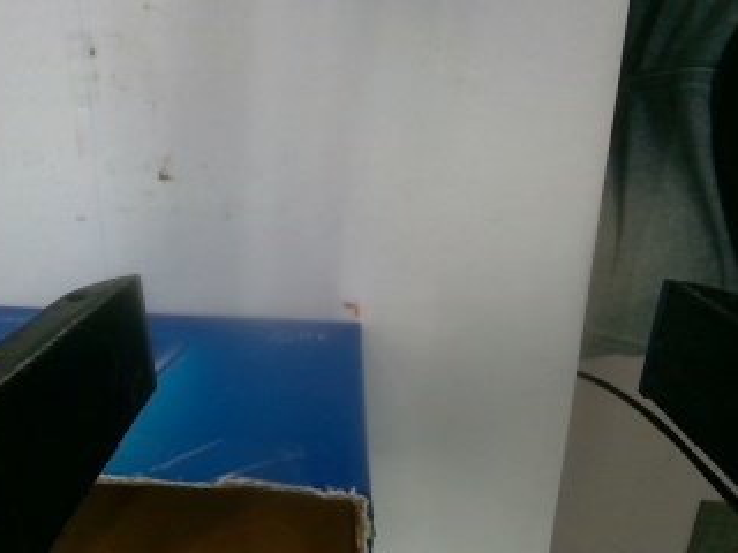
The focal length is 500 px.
<question>What's the camera's distance to the surface at (199, 201) in m? Leave out the unit.</question>
<answer>0.291</answer>
<question>Which one is more in the foreground, the surface at (277, 482) or the surface at (531, 199)?</question>
<answer>surface at (277, 482)</answer>
<question>Which one is closer to the lens, the surface at (351, 243) or the surface at (1, 355), in this image?</question>
<answer>surface at (1, 355)</answer>
<question>How far into the scene is the surface at (393, 457), counting from the camera in m? Leave out the unit.</question>
<answer>0.335</answer>
<question>Can you measure the surface at (277, 482) to the surface at (531, 199) in m? Leave out the unit.</question>
<answer>0.219</answer>
<question>Tell me the distance from the viewpoint to the surface at (543, 243). [m] Leave out the unit.</question>
<answer>0.305</answer>
<question>what is distance between the surface at (393, 457) and the surface at (543, 243)
[m] Leave out the unit.</question>
<answer>0.169</answer>
